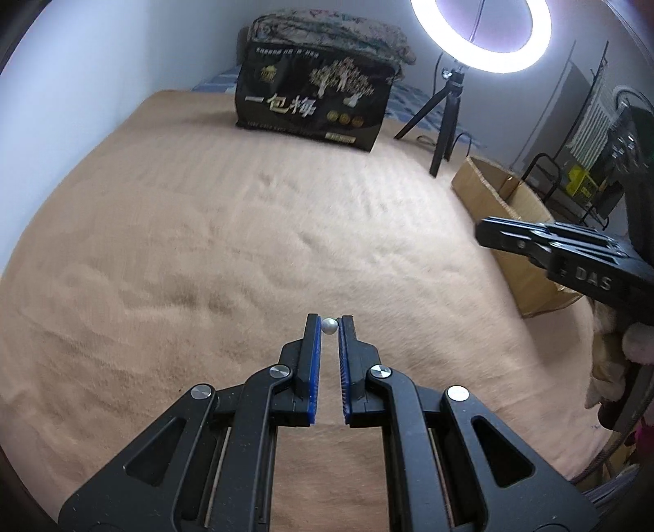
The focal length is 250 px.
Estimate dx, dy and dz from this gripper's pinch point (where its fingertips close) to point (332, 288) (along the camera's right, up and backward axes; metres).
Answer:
(0.004, 0.010, -0.076)

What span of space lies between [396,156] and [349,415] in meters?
0.418

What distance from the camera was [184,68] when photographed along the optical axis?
18.31 inches

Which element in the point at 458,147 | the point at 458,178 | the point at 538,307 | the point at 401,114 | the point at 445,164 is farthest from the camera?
the point at 401,114

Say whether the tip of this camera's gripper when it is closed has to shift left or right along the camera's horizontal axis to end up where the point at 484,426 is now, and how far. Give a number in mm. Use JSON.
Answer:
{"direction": "right", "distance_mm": 46}

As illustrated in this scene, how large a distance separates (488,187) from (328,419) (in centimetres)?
32.6

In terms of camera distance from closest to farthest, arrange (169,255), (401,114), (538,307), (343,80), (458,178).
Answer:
(169,255)
(538,307)
(343,80)
(458,178)
(401,114)

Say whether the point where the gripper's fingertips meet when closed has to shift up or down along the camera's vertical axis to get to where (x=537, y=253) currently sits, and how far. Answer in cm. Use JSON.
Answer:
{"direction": "up", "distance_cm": 3.8}

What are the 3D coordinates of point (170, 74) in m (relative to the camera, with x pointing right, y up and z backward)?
(-0.399, 0.466, -0.412)

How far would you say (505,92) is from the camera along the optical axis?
1212 millimetres

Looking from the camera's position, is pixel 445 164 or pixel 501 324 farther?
pixel 445 164

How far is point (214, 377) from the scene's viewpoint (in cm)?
14.3

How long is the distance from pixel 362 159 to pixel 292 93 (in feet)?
0.499

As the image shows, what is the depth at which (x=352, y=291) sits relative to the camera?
0.208 meters

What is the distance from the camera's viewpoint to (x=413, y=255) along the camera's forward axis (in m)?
0.251

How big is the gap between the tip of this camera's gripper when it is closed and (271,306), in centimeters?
6.9

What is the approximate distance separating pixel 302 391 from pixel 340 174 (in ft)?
0.947

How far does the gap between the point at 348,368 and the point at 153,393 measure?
0.141m

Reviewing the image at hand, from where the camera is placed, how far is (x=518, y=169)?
5.614 feet

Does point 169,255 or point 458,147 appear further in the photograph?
point 458,147

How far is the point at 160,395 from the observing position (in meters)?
0.123

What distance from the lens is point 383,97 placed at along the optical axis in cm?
32.4

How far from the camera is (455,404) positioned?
0.198 ft

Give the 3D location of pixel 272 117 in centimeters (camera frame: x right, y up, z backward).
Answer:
(-8.8, 22.2, -34.6)

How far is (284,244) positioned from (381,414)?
0.178 meters

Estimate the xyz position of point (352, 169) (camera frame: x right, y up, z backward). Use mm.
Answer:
(34, 124, -334)

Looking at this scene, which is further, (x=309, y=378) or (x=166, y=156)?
(x=166, y=156)
